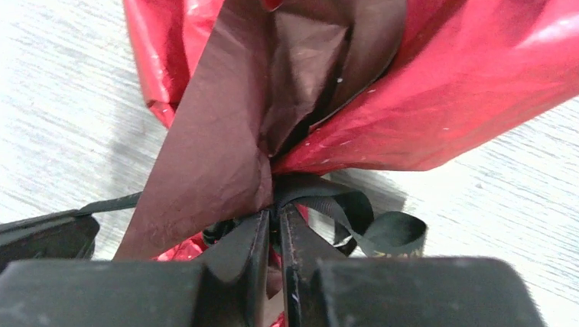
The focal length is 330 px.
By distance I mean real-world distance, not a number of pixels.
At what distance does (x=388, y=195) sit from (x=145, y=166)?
0.15 metres

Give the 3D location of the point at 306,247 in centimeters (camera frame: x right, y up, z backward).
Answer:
(0.5, -2.3, -9.1)

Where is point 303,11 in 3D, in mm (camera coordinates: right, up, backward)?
(5, 54, -118)

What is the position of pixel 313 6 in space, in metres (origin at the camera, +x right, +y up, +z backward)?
(0.008, 0.056, -0.118)

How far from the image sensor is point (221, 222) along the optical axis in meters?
0.12

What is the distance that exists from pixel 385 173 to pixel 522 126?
0.250ft

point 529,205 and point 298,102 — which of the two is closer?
point 298,102

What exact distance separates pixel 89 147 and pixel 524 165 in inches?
10.30

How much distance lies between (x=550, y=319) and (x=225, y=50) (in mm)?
254

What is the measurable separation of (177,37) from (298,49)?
0.06 meters

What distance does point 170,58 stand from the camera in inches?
5.65

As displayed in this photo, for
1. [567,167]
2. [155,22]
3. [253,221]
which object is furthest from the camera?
[567,167]

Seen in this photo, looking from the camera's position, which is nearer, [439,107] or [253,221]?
[439,107]

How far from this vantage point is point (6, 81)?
20.1 cm

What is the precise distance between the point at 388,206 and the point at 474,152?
0.184 feet

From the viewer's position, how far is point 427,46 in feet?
0.28

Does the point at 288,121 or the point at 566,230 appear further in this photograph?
the point at 566,230

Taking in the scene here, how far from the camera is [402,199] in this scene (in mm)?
199

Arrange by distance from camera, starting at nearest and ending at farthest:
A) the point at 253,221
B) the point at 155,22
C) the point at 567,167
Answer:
the point at 253,221, the point at 155,22, the point at 567,167

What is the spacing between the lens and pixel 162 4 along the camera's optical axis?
140 mm

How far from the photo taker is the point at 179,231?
0.11 meters

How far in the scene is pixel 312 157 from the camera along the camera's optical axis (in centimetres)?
12.9

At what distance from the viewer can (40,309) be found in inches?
1.18
